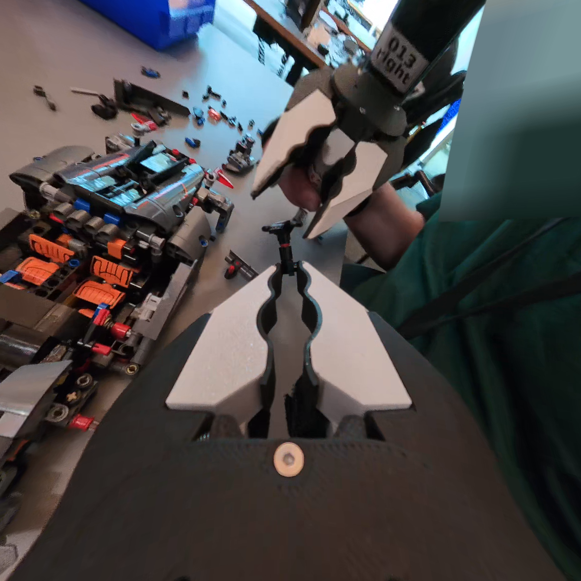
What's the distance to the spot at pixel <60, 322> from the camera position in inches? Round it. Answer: about 5 in
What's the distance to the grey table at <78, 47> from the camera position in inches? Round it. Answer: about 12 in
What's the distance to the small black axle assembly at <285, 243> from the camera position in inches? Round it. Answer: about 5 in
